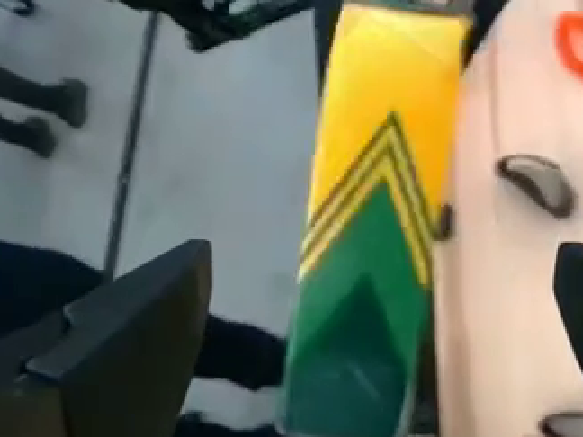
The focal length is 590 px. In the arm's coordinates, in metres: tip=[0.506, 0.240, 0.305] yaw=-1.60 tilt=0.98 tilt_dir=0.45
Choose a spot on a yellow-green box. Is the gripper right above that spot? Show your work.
Yellow-green box: at (375, 200)
Going straight down, the gripper lands at: (421, 282)
Offset right in the image ≈ -0.003 m
Offset up in the image ≈ 0.015 m
Image right, in the arm's axes = (cos(yaw), sin(yaw)) = (cos(-1.60), sin(-1.60)) = (-0.029, -1.000)
Image up, in the arm's axes = (-sin(yaw), cos(yaw)) = (1.000, -0.029)
Move = offset right × image right + offset up × image up = -0.003 × (-0.029, -1.000) + 0.015 × (1.000, -0.029) = (0.015, 0.003) m
New position = tip + move = (0.506, 0.240) + (0.015, 0.003) = (0.521, 0.243) m
Distance to move = √(0.015² + 0.003²) = 0.015 m
Lined up (within 0.02 m)? 0.015 < 0.02, so yes
